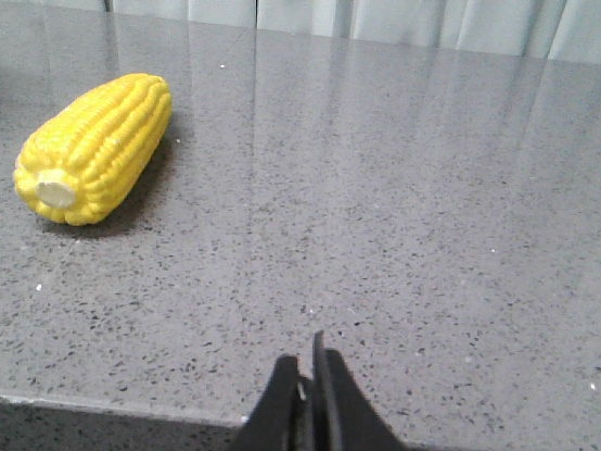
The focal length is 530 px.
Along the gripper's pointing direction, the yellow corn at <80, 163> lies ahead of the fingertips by fifteen centimetres.
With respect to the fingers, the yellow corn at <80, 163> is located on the left.
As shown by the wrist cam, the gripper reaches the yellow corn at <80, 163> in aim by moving up.
